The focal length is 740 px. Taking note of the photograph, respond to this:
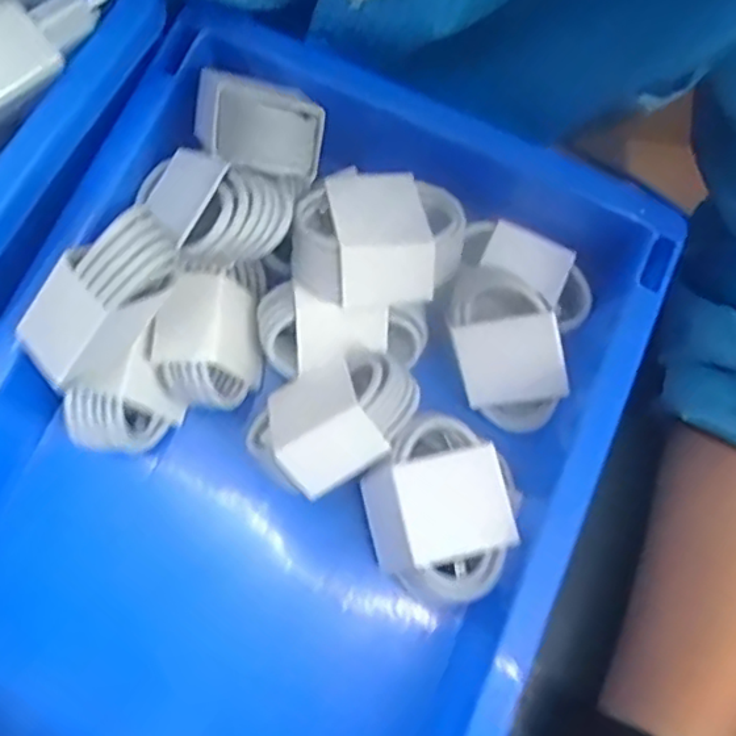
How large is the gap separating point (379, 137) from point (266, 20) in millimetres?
62

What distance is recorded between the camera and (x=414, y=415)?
0.272 meters

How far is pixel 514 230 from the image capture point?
1.008 feet

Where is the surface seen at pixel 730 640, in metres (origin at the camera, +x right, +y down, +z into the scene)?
(0.130, 0.098, 0.265)

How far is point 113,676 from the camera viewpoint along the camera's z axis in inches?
11.50

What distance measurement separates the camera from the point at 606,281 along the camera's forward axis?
0.300 meters

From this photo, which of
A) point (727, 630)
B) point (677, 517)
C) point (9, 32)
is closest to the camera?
point (9, 32)

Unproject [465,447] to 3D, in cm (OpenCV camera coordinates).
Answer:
(3.5, 2.9, 26.7)

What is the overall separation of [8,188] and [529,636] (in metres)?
0.222

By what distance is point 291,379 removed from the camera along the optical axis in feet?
0.957

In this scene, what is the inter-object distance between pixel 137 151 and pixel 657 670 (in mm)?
270

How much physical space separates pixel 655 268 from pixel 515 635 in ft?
0.470

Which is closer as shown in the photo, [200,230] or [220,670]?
[200,230]

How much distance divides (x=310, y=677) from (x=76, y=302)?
0.177 meters

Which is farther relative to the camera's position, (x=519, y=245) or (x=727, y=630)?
(x=519, y=245)

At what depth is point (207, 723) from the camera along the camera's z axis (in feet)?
0.954

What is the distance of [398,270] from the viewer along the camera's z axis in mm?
274

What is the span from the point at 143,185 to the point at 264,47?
71 millimetres

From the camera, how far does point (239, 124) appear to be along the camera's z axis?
0.253 meters

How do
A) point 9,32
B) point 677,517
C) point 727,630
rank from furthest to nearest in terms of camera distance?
point 677,517 → point 727,630 → point 9,32

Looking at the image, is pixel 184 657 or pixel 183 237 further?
pixel 184 657

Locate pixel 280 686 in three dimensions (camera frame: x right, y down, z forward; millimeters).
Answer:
(-35, 129, 299)

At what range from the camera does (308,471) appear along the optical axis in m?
0.266
